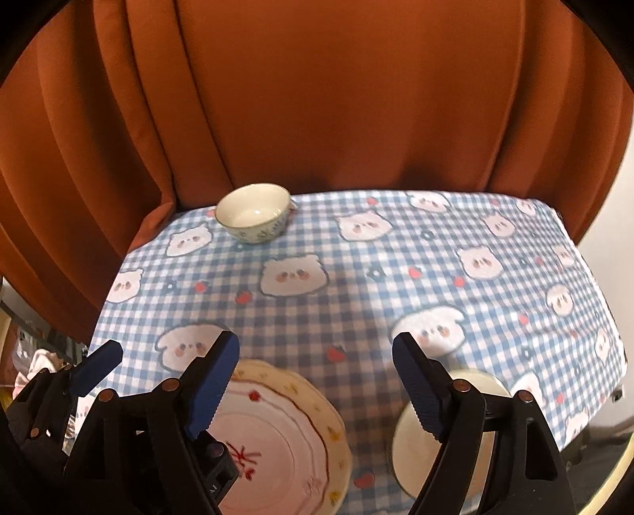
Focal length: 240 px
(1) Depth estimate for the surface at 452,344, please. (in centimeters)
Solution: 28.0 cm
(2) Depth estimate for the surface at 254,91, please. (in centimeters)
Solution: 30.6 cm
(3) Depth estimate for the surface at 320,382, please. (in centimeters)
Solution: 26.3 cm
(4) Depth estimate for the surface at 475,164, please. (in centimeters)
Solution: 42.6 cm
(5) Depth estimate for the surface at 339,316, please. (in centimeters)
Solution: 31.8 cm
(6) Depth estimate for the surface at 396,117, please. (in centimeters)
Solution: 35.9 cm
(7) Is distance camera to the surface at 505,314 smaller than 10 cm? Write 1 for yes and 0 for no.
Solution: 0
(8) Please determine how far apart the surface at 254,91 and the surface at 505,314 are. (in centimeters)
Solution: 53.8 cm
